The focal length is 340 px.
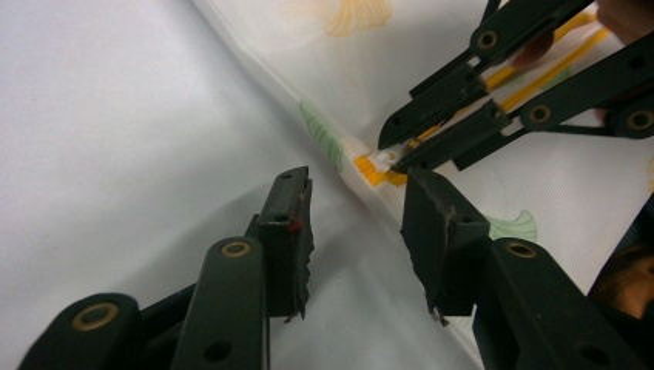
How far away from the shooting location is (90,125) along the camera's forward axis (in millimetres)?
127

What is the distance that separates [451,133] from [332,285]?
0.070 metres

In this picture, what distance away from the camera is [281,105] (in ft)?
0.476

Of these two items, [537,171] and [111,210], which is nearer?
[111,210]

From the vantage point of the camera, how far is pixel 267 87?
144 millimetres

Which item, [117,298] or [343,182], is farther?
[343,182]

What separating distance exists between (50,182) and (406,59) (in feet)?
0.544

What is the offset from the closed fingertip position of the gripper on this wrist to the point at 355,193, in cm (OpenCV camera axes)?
(0.1, 0.1, 1.4)

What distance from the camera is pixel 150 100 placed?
13.7cm

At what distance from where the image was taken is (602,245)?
0.559 feet

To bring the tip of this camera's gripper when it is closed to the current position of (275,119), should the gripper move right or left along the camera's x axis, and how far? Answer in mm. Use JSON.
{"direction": "left", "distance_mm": 32}

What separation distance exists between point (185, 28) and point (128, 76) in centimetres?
3.5

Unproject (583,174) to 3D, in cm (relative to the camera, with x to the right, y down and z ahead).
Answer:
(13.9, -0.6, 18.0)

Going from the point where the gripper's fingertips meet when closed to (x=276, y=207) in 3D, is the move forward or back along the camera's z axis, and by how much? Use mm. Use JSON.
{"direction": "back", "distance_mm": 32}

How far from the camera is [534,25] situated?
0.382 feet

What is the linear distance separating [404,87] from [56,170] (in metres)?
0.153

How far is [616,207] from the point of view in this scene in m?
0.181

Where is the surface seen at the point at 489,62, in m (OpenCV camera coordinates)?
(0.060, -0.046, 0.124)

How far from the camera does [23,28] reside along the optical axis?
134 millimetres

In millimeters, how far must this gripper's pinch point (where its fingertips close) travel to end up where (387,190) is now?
18

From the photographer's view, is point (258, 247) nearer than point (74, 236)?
Yes

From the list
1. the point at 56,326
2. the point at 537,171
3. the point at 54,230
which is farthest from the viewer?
the point at 537,171

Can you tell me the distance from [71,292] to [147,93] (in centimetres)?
7.9

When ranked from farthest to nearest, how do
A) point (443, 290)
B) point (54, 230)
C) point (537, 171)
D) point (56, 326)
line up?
point (537, 171), point (54, 230), point (443, 290), point (56, 326)

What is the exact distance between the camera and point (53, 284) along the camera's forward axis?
10.6 centimetres

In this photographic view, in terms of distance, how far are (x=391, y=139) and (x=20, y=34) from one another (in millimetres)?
152

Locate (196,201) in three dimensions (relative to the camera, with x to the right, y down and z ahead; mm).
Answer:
(-50, 6, 128)
